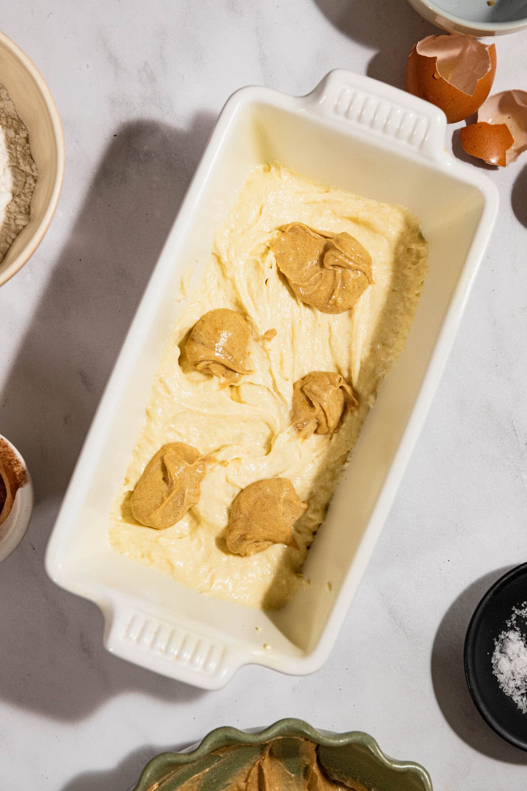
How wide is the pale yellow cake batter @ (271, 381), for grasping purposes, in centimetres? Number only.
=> 10.5
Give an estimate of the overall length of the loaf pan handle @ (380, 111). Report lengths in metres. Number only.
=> 0.062
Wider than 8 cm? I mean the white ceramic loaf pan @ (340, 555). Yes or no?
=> yes
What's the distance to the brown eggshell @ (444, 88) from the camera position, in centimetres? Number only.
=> 42.8
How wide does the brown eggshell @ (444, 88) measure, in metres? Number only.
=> 0.042
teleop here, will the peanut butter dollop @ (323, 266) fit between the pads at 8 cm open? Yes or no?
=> yes
